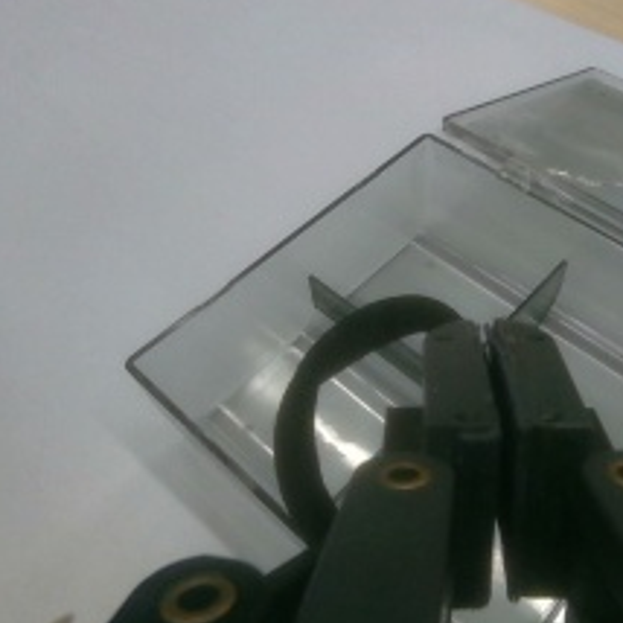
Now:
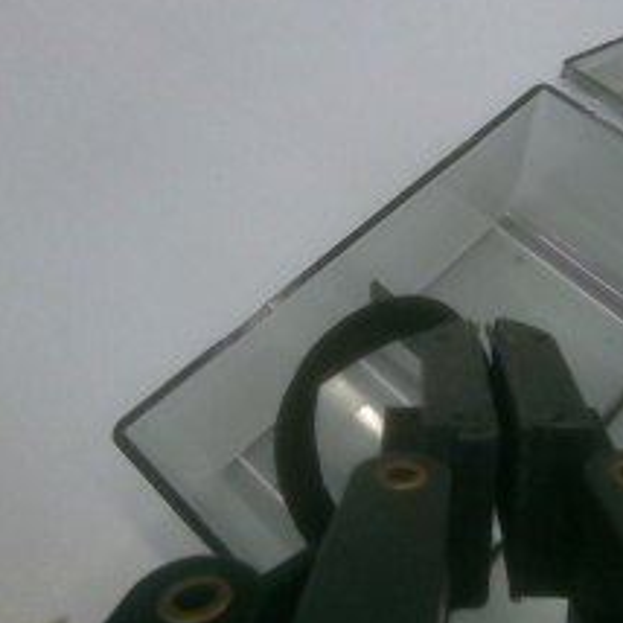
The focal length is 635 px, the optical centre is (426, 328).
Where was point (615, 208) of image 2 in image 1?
[491, 219]
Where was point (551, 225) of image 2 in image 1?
[453, 238]
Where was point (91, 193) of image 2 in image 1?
[109, 237]
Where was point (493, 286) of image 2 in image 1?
[409, 285]
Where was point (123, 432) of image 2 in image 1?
[133, 363]
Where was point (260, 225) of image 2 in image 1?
[236, 253]
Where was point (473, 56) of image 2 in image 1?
[400, 122]
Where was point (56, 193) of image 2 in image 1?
[83, 239]
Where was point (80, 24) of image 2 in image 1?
[101, 118]
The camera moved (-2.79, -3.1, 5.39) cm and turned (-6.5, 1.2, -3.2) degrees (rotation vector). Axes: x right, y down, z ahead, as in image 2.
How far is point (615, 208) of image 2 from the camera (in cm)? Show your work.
In image 1: (491, 219)
Lens distortion: small
Without the rotation = (491, 219) rotated by (6.5, -1.2, 3.2) degrees = (487, 147)
Parallax in x = 487 − 615 = -128 px
Pixels from centre = 487 − 426 = 61 px
Depth = (focal length × move right − pixels from centre × move ahead) ÷ parallax = (635 × (-2.79) − 61 × 5.39) ÷ (-128) = (-1771.65 − 328.79) ÷ (-128) = -2100.44 ÷ (-128) = 16.4 cm
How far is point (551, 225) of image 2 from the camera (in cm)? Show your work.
In image 1: (453, 238)
Lens distortion: small
Without the rotation = (453, 238) rotated by (6.5, -1.2, 3.2) degrees = (447, 164)
Parallax in x = 447 − 551 = -104 px
Pixels from centre = 447 − 426 = 21 px
Depth = (focal length × move right − pixels from centre × move ahead) ÷ parallax = (635 × (-2.79) − 21 × 5.39) ÷ (-104) = (-1771.65 − 113.19) ÷ (-104) = -1884.84 ÷ (-104) = 18.1 cm
